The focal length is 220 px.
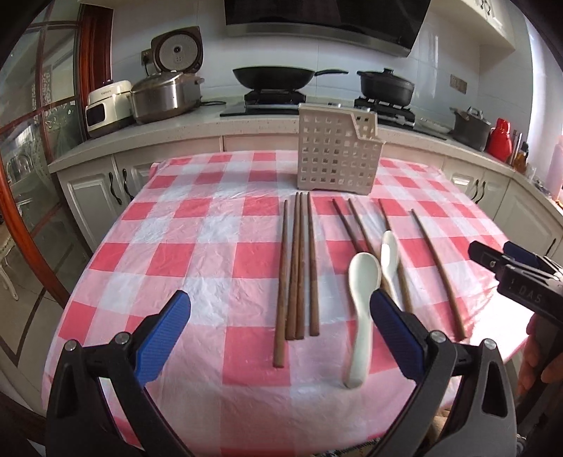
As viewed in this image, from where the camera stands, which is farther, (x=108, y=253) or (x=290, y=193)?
(x=290, y=193)

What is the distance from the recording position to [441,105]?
93.0 cm

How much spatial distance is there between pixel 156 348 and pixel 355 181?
1.236 ft

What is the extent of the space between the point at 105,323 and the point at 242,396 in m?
0.17

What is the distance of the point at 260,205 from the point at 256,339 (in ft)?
0.71

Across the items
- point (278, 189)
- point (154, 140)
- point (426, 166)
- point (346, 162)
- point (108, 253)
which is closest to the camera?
point (108, 253)

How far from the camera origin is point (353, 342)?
17.2 cm

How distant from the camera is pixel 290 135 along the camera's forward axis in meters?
0.54

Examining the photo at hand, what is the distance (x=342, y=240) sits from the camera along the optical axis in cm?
28.2

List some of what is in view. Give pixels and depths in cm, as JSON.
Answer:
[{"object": "rice cooker", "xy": [165, 93], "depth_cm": 58.6}, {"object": "wok", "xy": [274, 77], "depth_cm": 59.3}, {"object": "white perforated utensil basket", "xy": [336, 158], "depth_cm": 34.4}]

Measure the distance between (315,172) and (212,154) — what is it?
33.1cm

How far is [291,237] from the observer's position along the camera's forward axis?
0.29 m

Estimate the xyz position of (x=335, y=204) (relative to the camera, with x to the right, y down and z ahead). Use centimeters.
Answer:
(9.0, -4.4, 34.6)

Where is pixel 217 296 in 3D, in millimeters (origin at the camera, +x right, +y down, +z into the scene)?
(-65, 67, 211)

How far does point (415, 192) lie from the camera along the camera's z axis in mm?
408

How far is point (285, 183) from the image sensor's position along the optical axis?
40.9cm

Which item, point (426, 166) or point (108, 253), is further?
point (426, 166)

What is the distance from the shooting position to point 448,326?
17.1cm
